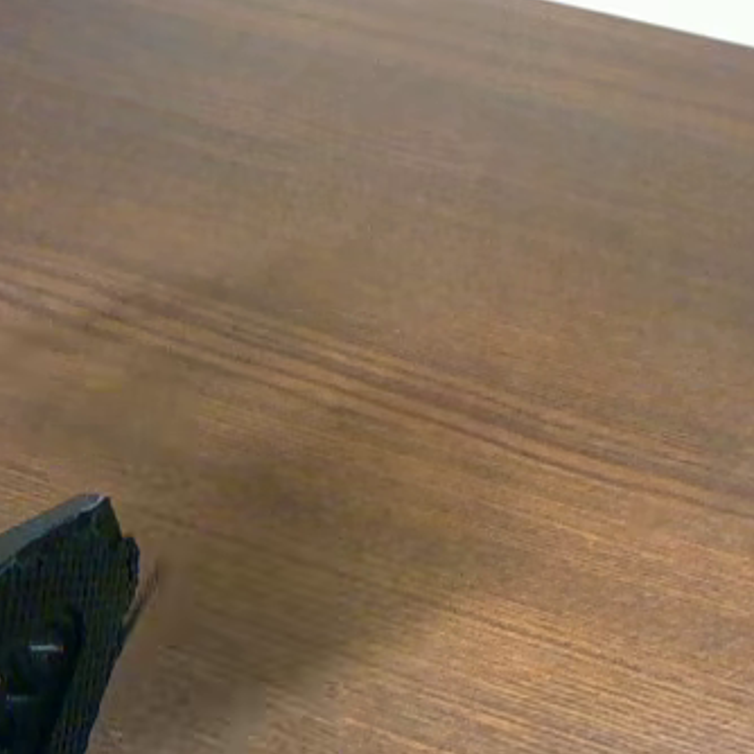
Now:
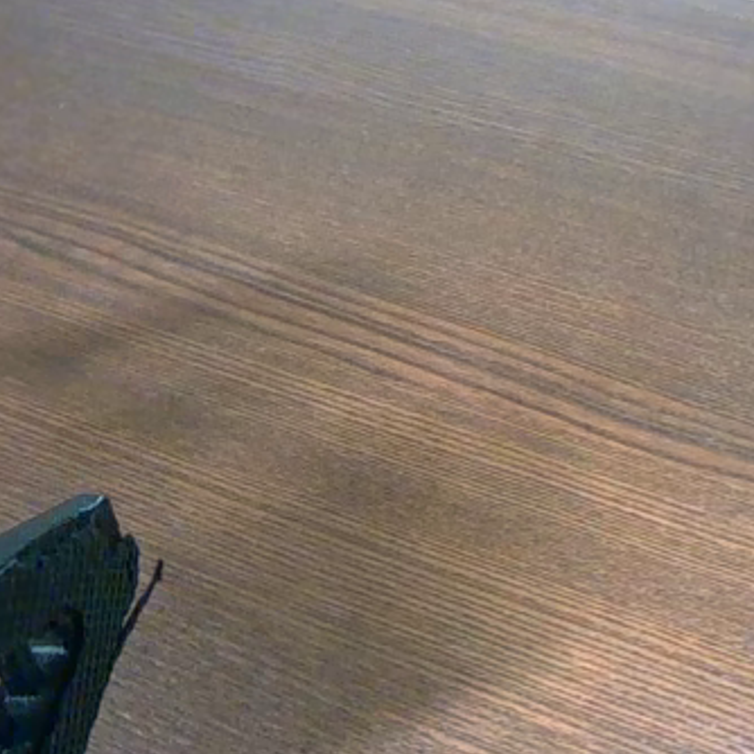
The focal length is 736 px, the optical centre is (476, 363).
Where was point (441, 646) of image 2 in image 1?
[394, 657]
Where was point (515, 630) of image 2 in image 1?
[460, 640]
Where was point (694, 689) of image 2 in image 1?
[616, 685]
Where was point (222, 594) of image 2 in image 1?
[196, 620]
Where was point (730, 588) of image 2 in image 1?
[650, 594]
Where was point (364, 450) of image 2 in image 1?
[322, 481]
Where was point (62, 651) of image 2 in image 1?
on the gripper
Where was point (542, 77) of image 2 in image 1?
[483, 115]
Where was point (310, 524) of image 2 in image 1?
[274, 552]
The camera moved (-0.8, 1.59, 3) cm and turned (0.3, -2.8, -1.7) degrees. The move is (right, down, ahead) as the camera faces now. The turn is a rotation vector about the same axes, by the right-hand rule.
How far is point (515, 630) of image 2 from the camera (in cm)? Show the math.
Same point in image 1: (460, 640)
Lens distortion: small
Without the rotation = (460, 640) rotated by (-0.3, 2.8, 1.7) degrees = (488, 644)
Shift in x = 488 − 515 = -27 px
Pixels from centre = 488 − 476 = 12 px
Depth = (focal length × move right − pixels from centre × move ahead) / shift = (736 × (-0.8) − 12 × 3) / (-27) = (-588.8 − 36) / (-27) = -624.8 / (-27) = 23.1 cm
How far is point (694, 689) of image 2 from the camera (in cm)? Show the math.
Same point in image 1: (616, 685)
Lens distortion: small
Without the rotation = (616, 685) rotated by (-0.3, 2.8, 1.7) degrees = (644, 698)
Shift in x = 644 − 694 = -50 px
Pixels from centre = 644 − 476 = 168 px
Depth = (focal length × move right − pixels from centre × move ahead) / shift = (736 × (-0.8) − 168 × 3) / (-50) = (-588.8 − 504) / (-50) = -1092.8 / (-50) = 21.9 cm
